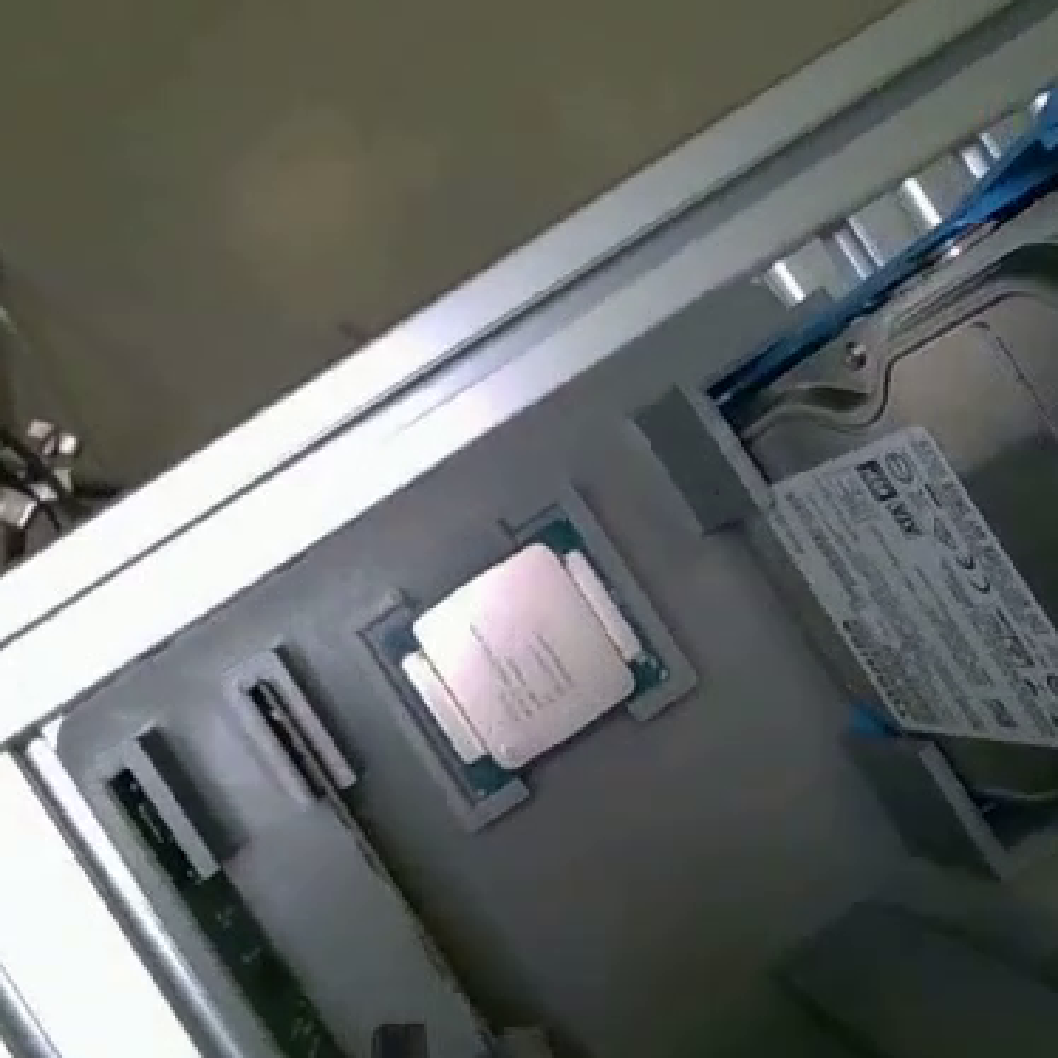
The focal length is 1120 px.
Input: Scanning this photo from top to bottom, which of the hard drive or the ram do you reach last?
[A] the ram
[B] the hard drive
Output: [A]
Input: Which direction, right or left as seen by the camera, moves the processor chip located at 536,660 horizontally farther from the hard drive?
[A] right
[B] left
Output: [B]
Input: Which direction, left or right, must x grow across the image so that the hard drive gets a larger x than the processor chip located at 536,660?
[A] right
[B] left
Output: [A]
Input: If a torch held at the camera lights two identical objects, which ends up lit more strongly, the ram or the hard drive?
[A] the hard drive
[B] the ram
Output: [A]
Input: If this photo were rotated 180 degrees, would the ram end up left of centre?
[A] yes
[B] no
Output: [B]
Input: Would shoving the grey tray located at 719,884 leftward bring it closer to the middle of the picture?
[A] yes
[B] no
Output: [A]
